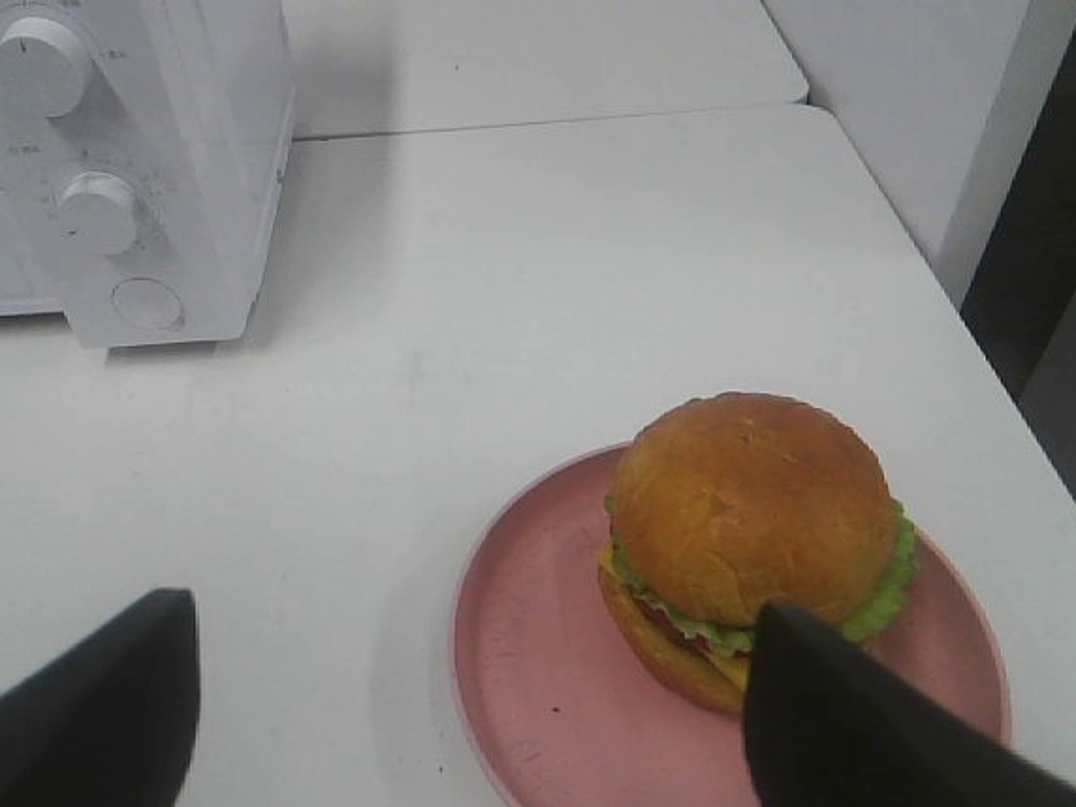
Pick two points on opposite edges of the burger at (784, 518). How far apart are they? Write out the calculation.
Actual span ~ 11.6 cm
Endpoints: (612, 612), (880, 467)
Apparent span = sqrt((880 - 612)**2 + (612 - 467)**2) = 305 px
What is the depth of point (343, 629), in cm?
41.2
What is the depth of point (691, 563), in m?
0.327
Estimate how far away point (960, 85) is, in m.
0.508
